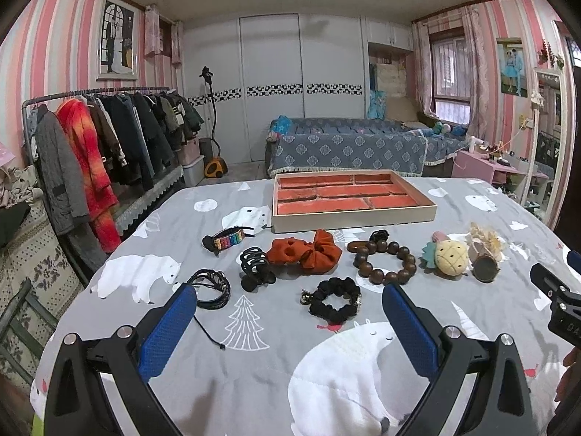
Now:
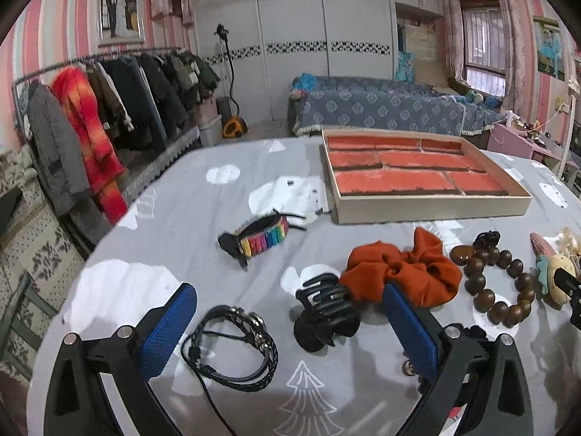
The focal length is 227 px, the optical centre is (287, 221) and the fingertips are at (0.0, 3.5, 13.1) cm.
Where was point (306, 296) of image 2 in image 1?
[244, 259]
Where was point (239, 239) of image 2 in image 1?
[214, 239]
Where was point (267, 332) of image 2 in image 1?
[226, 279]
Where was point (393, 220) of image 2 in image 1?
[311, 230]
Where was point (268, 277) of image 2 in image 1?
[229, 259]
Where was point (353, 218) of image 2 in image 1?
[284, 229]
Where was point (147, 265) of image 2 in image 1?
[156, 256]
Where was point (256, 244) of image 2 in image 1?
[223, 242]
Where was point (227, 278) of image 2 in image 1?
[206, 261]
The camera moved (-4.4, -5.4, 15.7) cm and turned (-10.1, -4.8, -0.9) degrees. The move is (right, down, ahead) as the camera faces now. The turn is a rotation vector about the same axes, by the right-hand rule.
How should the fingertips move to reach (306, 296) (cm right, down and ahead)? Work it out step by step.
In image 1: (244, 259)
Lens distortion: small
Corrected for the turn = (244, 259) rotated by (10.1, 4.8, 0.9) degrees = (264, 218)
Disparity in y = 218 − 296 = -78 px
Pixels from centre = 218 − 221 = -3 px
Depth = (focal length × move down − pixels from centre × move ahead) / disparity = (227 × (-5.4) − (-3) × 15.7) / (-78) = (-1225.8 − (-47.1)) / (-78) = -1178.7 / (-78) = 15.1 cm
Right of the camera ≈ 1.3 cm
Down from the camera ≈ 5.2 cm
From the fingertips = (right, down, depth) − fingertips = (1.3, 5.2, 15.1) − (0.0, 3.5, 13.1) = (1.3, 1.7, 2.0) cm
Between the fingers? no
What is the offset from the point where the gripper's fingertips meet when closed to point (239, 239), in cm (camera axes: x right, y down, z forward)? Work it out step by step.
In image 1: (214, 239)
Lens distortion: small
Corrected for the turn = (214, 239) rotated by (10.1, 4.8, 0.9) degrees = (234, 198)
Disparity in y = 198 − 239 = -41 px
Pixels from centre = 198 − 221 = -23 px
Depth = (focal length × move down − pixels from centre × move ahead) / disparity = (227 × (-5.4) − (-23) × 15.7) / (-41) = (-1225.8 − (-361.1)) / (-41) = -864.7 / (-41) = 21.1 cm
Right of the camera = (x − centre x) × depth / focal length = (239 − 287) × 21.1 / 227 = -4.5 cm
Down from the camera = (y − centre y) × depth / focal length = (239 − 221) × 21.1 / 227 = 1.7 cm
From the fingertips = (right, down, depth) − fingertips = (-4.5, 1.7, 21.1) − (0.0, 3.5, 13.1) = (-4.5, -1.8, 8.0) cm
Between the fingers? no
